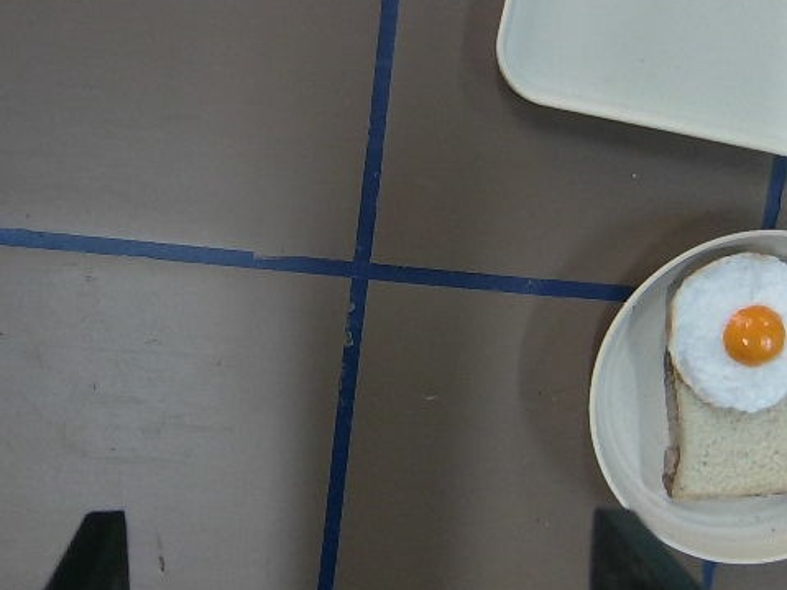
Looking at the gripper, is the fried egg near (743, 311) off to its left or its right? right
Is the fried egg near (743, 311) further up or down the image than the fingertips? up
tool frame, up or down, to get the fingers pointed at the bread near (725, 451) down
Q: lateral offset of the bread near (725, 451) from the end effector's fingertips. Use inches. right 9.6 in
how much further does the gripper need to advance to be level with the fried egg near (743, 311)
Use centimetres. 27.0 cm
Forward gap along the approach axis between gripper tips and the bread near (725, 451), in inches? 11.1 in
